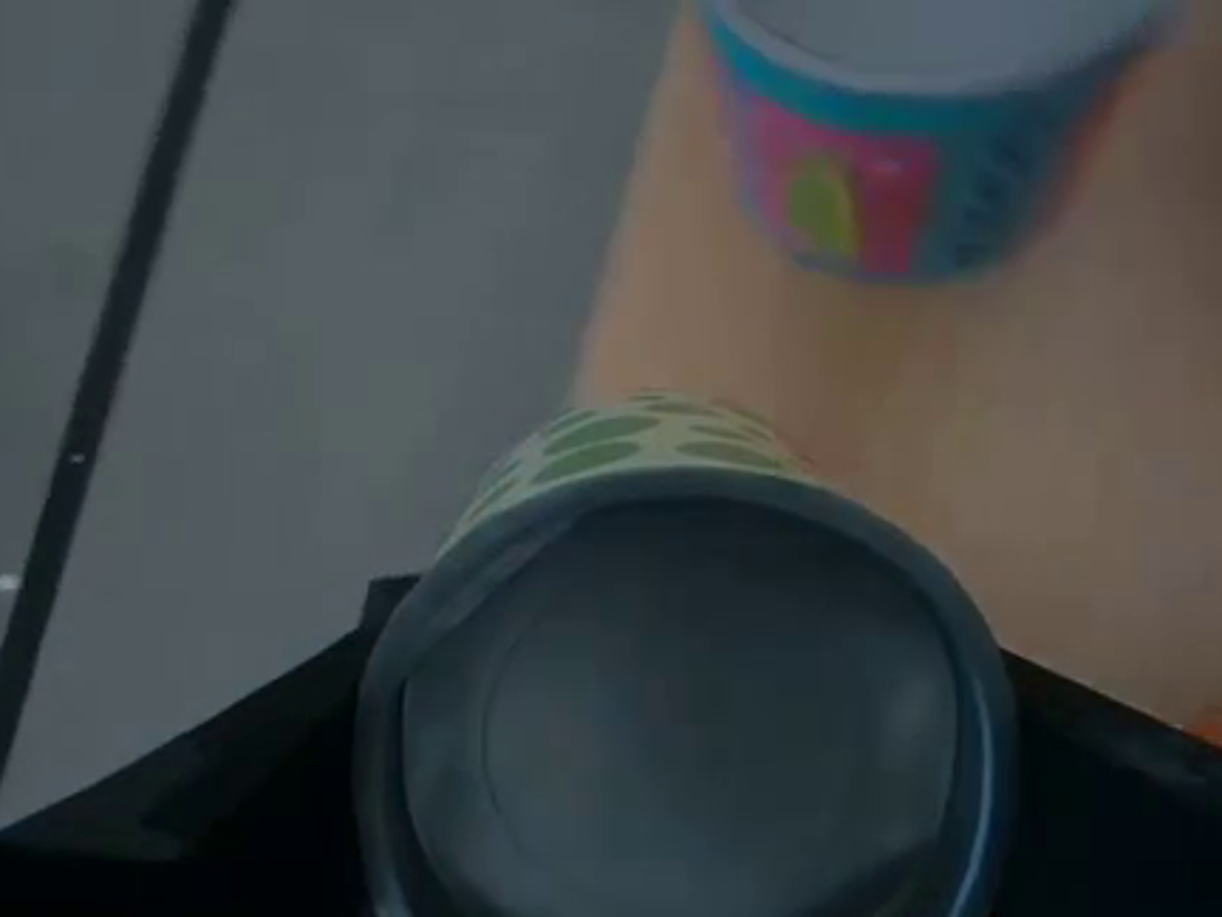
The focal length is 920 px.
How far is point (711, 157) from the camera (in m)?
0.163
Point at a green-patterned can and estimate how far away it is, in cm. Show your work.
Pixel: (685, 748)
Edges: (357, 707), (1011, 707)
Span in pixels = 1011 − 357 = 654 px
Real span ≈ 6.0 cm
Depth = focal length × real span / span in pixels = 920 × 6.0 / 654 = 8.4 cm
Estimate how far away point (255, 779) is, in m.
0.067
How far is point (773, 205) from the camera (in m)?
0.145
